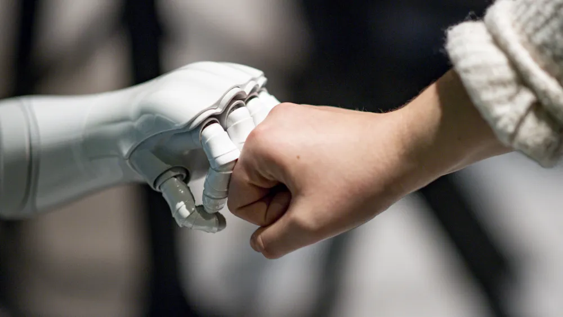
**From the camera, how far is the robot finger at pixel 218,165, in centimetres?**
The robot finger at pixel 218,165 sits about 44.0 cm away.

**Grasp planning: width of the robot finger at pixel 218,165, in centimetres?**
Something like 1.5 cm.

